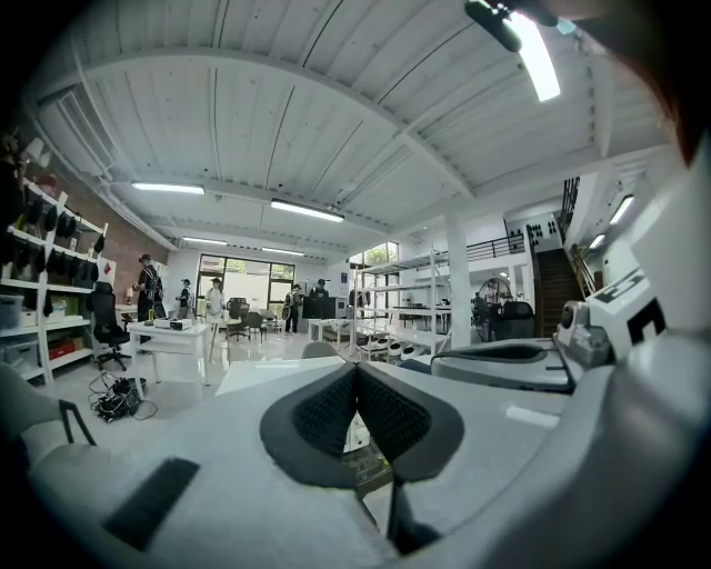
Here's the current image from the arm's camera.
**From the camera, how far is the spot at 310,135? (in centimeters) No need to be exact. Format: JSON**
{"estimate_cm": 153}

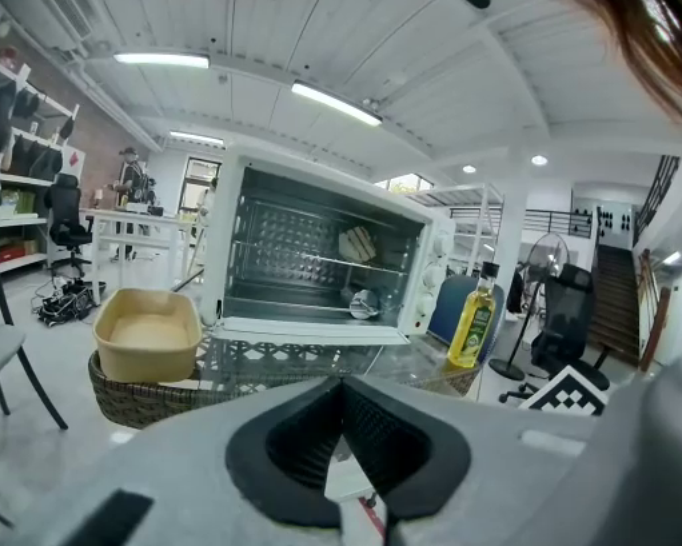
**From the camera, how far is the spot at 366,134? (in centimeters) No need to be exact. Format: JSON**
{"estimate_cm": 329}

